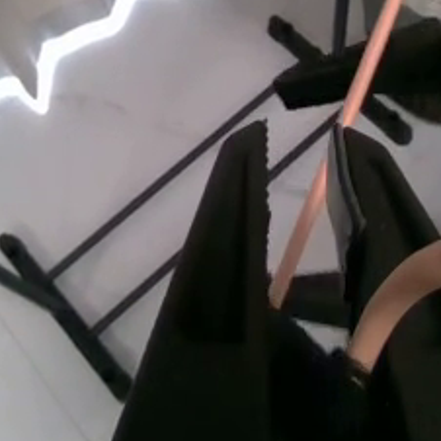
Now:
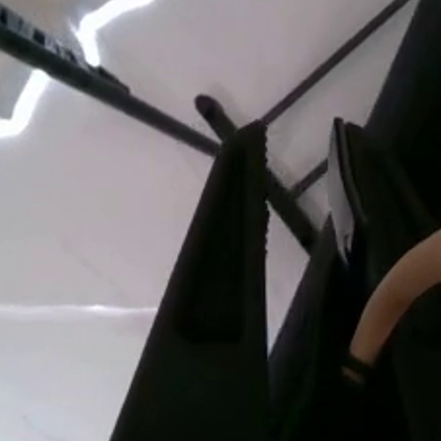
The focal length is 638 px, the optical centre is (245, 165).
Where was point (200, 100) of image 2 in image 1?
[3, 239]
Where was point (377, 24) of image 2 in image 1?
[182, 167]
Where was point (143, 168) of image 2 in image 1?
out of view
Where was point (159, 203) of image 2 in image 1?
out of view
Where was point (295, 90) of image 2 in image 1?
[100, 233]
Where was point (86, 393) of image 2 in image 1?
out of view
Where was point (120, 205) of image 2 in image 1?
out of view
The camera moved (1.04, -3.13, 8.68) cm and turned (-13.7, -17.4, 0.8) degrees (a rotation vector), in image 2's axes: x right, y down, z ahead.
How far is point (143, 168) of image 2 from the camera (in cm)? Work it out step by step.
Match in image 1: out of view, so can't triangulate
Depth by eye ≈ 126.3 cm
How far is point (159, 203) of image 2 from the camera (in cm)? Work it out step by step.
Match in image 1: out of view, so can't triangulate
Depth by eye ≈ 123.9 cm
